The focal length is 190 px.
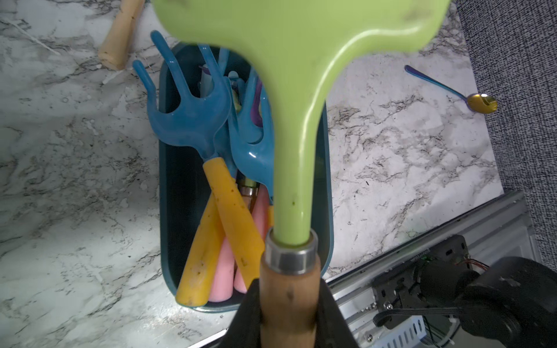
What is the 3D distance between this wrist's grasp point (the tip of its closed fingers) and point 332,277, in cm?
20.8

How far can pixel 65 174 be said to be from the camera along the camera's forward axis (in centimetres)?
19.8

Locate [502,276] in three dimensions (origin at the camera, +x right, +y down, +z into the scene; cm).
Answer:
(23.0, 9.8, 20.4)

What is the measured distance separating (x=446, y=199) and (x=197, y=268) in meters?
0.409

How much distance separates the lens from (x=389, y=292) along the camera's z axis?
286 millimetres

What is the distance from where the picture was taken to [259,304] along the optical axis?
7.2 centimetres

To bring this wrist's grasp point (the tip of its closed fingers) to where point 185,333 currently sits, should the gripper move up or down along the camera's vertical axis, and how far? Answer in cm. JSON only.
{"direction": "down", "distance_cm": 11.4}

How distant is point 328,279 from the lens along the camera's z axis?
0.272m

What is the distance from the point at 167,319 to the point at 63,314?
9.3 cm

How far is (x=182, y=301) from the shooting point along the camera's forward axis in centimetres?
14.3

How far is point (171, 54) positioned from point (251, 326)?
0.634 ft

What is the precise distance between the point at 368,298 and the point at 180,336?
0.820ft

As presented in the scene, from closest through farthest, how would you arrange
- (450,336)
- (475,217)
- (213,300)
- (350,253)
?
(213,300)
(350,253)
(450,336)
(475,217)

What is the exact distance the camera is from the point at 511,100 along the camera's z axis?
0.390 m

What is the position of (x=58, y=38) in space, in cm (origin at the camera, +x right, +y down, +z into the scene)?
(-23.7, -13.6, 20.4)

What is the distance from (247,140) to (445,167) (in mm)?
369

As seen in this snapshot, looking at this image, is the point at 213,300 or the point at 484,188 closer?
the point at 213,300

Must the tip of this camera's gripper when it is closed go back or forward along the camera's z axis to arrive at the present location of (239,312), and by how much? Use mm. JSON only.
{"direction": "back", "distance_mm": 27}

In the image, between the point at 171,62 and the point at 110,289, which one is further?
the point at 110,289

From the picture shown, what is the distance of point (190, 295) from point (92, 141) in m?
0.189

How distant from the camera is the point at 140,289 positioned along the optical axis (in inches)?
8.23

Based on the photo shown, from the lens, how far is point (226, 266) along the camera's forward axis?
15.9 centimetres

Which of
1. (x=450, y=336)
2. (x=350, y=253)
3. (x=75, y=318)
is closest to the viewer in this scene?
(x=75, y=318)

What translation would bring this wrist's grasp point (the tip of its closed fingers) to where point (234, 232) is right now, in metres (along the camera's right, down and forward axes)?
(-0.036, -0.013, 0.046)

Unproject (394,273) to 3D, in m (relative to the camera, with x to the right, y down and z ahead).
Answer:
(0.166, 0.136, 0.295)

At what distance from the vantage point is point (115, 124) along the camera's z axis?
0.698 ft

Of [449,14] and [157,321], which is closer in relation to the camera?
[157,321]
